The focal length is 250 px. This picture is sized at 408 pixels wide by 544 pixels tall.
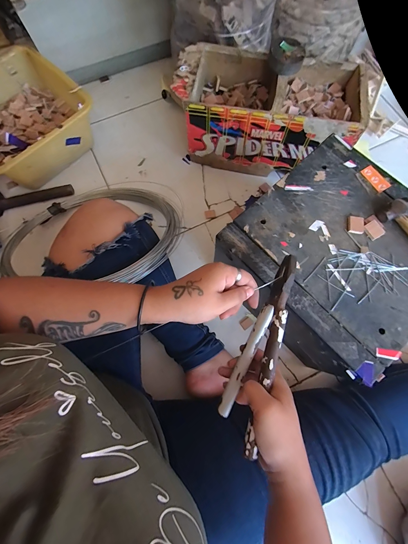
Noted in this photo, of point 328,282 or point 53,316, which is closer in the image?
point 53,316

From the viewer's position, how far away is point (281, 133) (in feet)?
1.662

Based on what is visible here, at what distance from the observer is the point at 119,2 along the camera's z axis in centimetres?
58.0

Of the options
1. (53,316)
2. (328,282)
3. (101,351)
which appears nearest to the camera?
(53,316)

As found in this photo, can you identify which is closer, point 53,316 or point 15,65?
point 53,316

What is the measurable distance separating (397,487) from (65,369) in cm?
62.0

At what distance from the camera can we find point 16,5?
1.665 ft

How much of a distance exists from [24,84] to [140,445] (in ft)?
2.697

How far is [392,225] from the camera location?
0.369m

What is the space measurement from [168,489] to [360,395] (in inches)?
14.44

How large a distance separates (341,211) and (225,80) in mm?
435

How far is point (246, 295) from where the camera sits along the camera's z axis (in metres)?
0.291

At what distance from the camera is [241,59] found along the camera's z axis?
54.0 centimetres

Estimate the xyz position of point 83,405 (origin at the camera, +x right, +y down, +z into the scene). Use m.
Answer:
(-0.094, 0.105, 0.195)

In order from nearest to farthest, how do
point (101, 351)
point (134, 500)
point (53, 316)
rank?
point (134, 500) → point (53, 316) → point (101, 351)

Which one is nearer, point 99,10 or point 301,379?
point 301,379

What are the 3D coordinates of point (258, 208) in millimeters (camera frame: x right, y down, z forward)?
(82, -96, 376)

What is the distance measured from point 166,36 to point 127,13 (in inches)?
4.44

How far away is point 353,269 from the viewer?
350mm

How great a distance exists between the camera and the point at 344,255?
35.6 centimetres

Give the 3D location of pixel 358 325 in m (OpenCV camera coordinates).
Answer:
(0.206, 0.071, 0.331)

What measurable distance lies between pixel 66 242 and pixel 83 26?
0.566 m

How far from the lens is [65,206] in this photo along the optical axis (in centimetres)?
58.0
